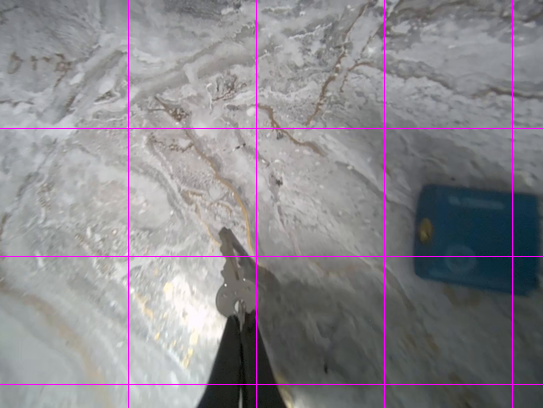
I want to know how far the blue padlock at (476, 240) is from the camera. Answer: 10.0 cm
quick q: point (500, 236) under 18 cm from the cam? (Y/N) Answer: Y
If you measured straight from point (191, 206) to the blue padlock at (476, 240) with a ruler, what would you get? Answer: 12.6 cm
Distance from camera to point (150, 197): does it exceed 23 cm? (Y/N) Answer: N
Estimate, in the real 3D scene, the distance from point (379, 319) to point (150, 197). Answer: 13.0 cm
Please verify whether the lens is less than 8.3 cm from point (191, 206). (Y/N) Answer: N
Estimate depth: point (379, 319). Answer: 11.2 cm
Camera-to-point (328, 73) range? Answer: 12.5 cm
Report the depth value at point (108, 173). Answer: 12.7 cm
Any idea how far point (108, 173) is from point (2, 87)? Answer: 11.6 cm
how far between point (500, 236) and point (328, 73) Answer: 9.8 cm
